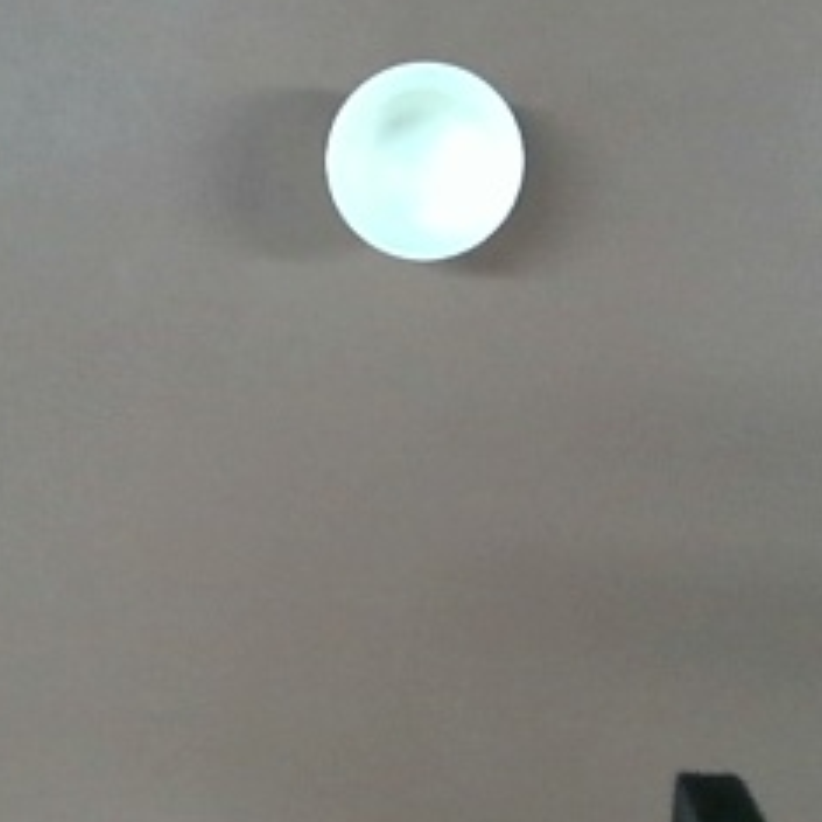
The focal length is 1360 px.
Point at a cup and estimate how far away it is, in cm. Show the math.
Pixel: (428, 162)
Edge pixels: (323, 160), (522, 160)
Size in the image = 522 - 323 = 199 px
Real size ≈ 7.9 cm
Depth = focal length · real size / size in the image = 1360 · 7.9 / 199 = 54.0 cm
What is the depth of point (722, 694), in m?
0.63
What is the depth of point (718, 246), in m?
0.61
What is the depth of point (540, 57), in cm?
60.9
